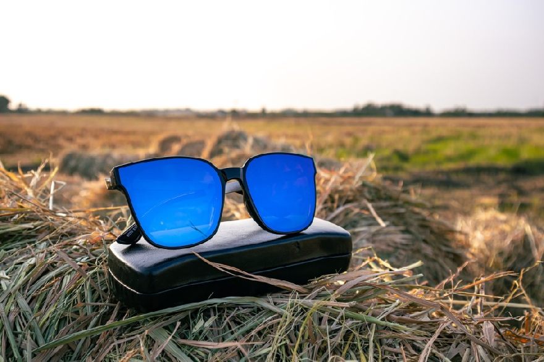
1. To pick up the blue mirrored lens seen at (x=174, y=199), how wide is it across? Tell me briefly.
Probably around 2.3 in.
2. What's the physical length of the glasses case lid seen at (x=225, y=251)? Tell me briefly.
around 5.9 in
